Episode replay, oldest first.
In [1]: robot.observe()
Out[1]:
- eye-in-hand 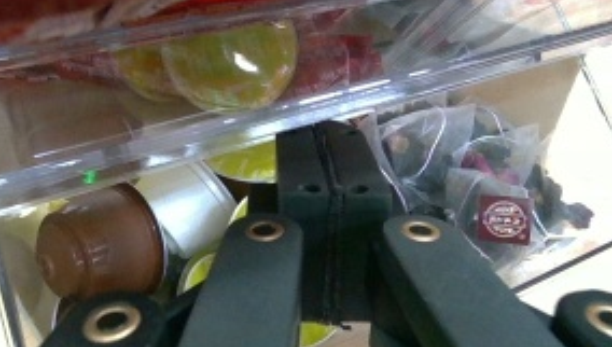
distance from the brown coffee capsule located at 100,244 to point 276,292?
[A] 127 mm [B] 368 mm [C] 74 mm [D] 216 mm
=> A
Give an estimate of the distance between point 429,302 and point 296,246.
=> 22 mm
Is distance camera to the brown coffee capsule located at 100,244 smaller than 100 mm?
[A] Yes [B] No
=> B
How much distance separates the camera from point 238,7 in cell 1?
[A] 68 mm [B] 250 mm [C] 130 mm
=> A
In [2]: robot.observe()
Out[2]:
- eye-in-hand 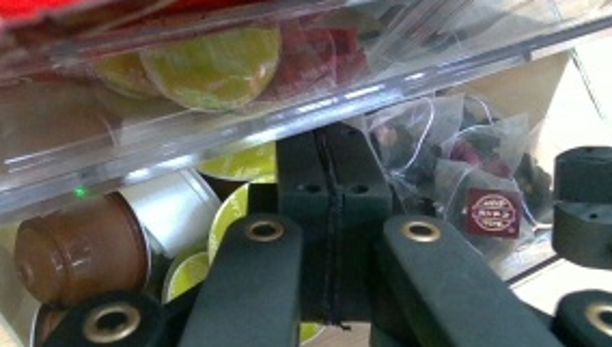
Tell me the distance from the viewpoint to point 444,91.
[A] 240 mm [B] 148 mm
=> A
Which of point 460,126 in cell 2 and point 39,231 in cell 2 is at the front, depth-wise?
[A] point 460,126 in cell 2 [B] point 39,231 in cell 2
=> B
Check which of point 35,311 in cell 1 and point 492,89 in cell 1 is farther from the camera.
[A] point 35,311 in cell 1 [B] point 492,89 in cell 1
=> B
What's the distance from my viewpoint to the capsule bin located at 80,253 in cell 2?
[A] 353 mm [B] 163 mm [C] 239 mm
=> B
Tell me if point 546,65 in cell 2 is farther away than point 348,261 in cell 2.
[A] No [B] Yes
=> B
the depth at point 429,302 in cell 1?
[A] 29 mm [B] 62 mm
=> B
